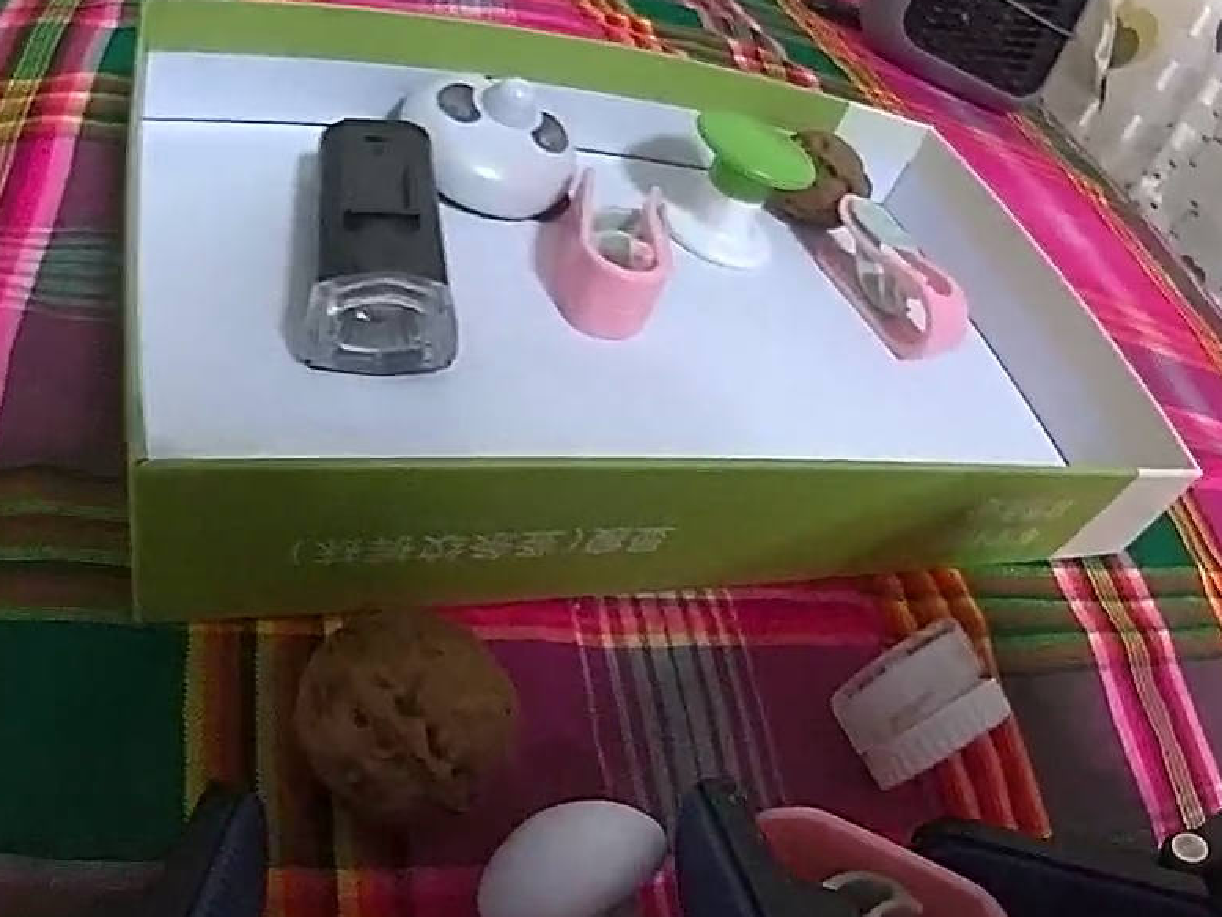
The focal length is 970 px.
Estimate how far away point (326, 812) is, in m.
0.131
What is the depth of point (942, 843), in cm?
13.7
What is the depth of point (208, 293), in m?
0.181
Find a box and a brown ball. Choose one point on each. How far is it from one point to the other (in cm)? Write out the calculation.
Box: at (736, 469), depth ≈ 13.7 cm
Brown ball: at (404, 710), depth ≈ 11.9 cm
Offset across the image ≈ 5.7 cm
Depth offset = 13.7 - 11.9 = 1.8 cm
Total distance = √(offset across the image² + depth offset²) = √(5.7² + 1.8²) = 6.0 cm
